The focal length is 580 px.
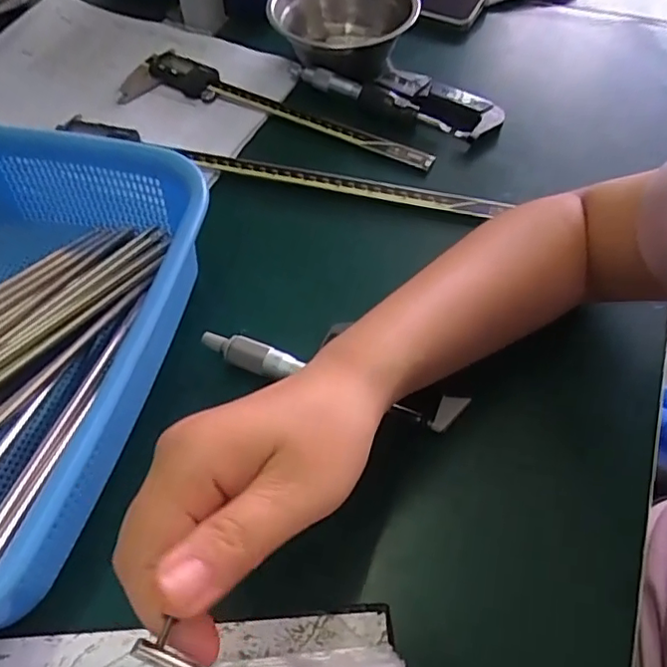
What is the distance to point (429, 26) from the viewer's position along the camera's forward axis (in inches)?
21.43

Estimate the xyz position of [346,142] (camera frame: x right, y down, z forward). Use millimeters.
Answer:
(11, -152, 462)

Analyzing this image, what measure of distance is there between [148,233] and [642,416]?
0.34m

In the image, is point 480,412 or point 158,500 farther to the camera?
point 480,412

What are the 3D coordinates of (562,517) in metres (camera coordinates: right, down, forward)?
(0.159, 0.128, 0.403)

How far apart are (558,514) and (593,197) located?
0.715ft

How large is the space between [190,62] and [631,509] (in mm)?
494

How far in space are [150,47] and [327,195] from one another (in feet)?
0.84

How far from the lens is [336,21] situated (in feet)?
1.71

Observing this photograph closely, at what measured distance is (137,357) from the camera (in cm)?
35.2

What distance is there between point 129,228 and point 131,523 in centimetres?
26.4

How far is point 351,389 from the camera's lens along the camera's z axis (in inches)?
8.75

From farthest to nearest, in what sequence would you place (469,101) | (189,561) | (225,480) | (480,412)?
(469,101) > (480,412) > (225,480) > (189,561)

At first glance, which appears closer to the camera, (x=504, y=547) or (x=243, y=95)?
(x=504, y=547)

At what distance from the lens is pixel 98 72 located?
52.9cm

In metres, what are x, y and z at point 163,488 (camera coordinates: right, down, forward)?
(-0.054, 0.049, 0.185)

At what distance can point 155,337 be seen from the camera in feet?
1.19

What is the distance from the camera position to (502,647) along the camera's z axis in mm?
400

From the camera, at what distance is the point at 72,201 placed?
398 mm

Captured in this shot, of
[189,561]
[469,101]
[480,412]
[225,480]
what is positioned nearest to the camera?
[189,561]

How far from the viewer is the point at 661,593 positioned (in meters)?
0.34

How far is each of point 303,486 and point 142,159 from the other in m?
0.25

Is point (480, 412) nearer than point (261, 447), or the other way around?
point (261, 447)
